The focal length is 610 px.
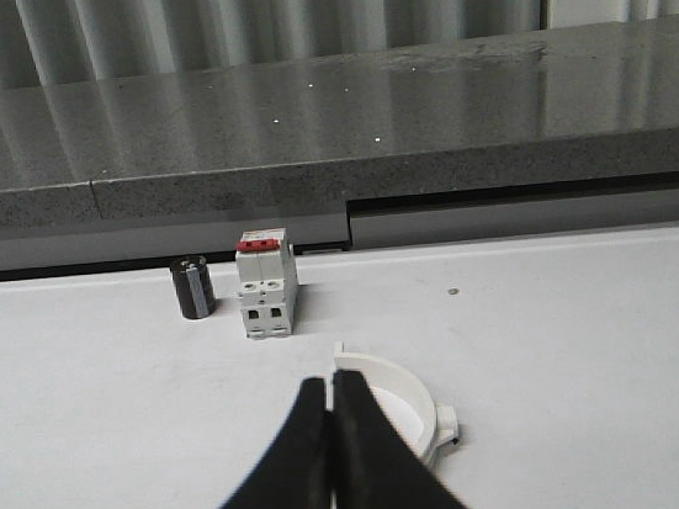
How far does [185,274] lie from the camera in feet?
1.608

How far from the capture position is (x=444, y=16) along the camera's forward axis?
1023 mm

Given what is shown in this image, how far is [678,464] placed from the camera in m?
0.324

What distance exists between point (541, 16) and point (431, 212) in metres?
0.654

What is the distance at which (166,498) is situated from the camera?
33.8cm

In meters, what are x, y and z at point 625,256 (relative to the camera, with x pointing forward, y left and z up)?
(0.525, -0.243, -0.002)

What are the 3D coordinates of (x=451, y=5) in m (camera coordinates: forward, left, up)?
(1.005, -0.183, 0.407)

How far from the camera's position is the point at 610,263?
517 millimetres

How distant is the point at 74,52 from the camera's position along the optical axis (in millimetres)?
1104

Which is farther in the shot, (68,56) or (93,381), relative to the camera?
(68,56)

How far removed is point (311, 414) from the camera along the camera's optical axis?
3.76 inches

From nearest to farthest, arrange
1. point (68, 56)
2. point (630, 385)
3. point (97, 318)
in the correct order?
point (630, 385)
point (97, 318)
point (68, 56)

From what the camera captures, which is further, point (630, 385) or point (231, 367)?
point (231, 367)

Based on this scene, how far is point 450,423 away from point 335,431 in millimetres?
271

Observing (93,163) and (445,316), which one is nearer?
(445,316)

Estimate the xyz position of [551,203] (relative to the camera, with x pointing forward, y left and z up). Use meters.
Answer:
(0.569, -0.196, 0.047)

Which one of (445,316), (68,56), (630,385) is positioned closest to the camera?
(630,385)

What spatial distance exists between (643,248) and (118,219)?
1.566ft

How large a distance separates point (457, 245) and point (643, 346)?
19.7 cm

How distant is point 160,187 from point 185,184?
2.3 centimetres

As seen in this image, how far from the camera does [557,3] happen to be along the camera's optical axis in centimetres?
103.2

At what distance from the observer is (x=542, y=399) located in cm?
37.9

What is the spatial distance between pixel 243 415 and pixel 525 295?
0.241 metres
